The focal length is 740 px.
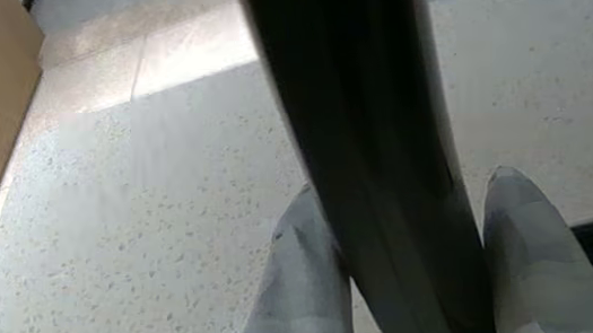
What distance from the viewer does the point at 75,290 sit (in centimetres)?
36.0

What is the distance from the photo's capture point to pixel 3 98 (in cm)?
251.0

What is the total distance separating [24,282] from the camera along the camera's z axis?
381mm

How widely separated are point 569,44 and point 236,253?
180 millimetres

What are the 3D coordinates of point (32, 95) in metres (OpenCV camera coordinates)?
(-0.933, -0.243, 2.700)

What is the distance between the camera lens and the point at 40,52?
2.92m

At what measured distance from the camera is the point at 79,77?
2723 mm

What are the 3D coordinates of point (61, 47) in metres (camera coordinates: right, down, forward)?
(-0.909, -0.450, 2.975)

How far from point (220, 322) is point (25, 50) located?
267.4 centimetres

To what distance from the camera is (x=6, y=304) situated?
1.229 ft

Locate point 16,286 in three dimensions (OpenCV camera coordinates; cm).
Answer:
(-14.4, 6.2, 38.2)

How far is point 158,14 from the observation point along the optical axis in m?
2.83

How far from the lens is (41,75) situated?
284.0cm

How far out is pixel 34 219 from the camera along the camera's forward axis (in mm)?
420
